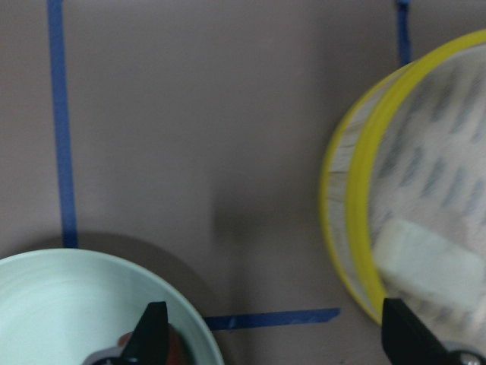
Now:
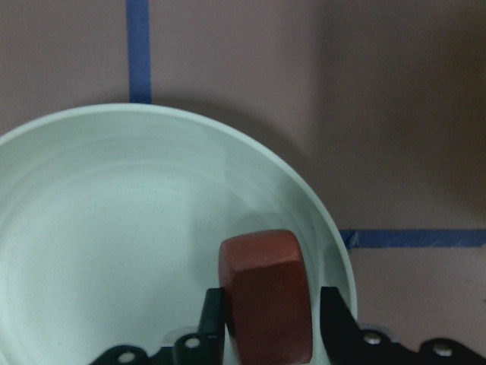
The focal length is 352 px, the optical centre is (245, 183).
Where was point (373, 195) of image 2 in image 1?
[242, 289]
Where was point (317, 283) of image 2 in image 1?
[199, 360]
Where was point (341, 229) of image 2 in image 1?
[221, 316]
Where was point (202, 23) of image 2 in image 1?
[111, 183]
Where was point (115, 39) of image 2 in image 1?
[52, 196]
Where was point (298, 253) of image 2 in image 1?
[170, 342]
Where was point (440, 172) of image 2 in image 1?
[288, 270]
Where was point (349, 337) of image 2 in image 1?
out of view
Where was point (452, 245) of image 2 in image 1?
[306, 322]
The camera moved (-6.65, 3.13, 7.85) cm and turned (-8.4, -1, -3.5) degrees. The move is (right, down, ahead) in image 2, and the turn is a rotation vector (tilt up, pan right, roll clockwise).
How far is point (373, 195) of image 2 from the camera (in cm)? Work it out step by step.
In image 1: (242, 289)
Lens distortion: small
Without the rotation = (242, 289) rotated by (8.4, 1, 3.5) degrees = (243, 235)
Disparity in x = 243 - 373 = -130 px
Pixels from centre = 243 - 245 = -2 px
Depth = (focal length * move right - pixels from centre * move ahead) / disparity = (352 * (-6.65) - (-2) * 7.85) / (-130) = (-2340.8 - (-15.7)) / (-130) = -2325.1 / (-130) = 17.9 cm
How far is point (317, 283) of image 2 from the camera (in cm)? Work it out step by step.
In image 1: (199, 360)
Lens distortion: small
Without the rotation = (199, 360) rotated by (8.4, 1, 3.5) degrees = (199, 296)
Disparity in x = 199 - 317 = -118 px
Pixels from centre = 199 - 245 = -46 px
Depth = (focal length * move right - pixels from centre * move ahead) / disparity = (352 * (-6.65) - (-46) * 7.85) / (-118) = (-2340.8 - (-361.1)) / (-118) = -1979.7 / (-118) = 16.8 cm
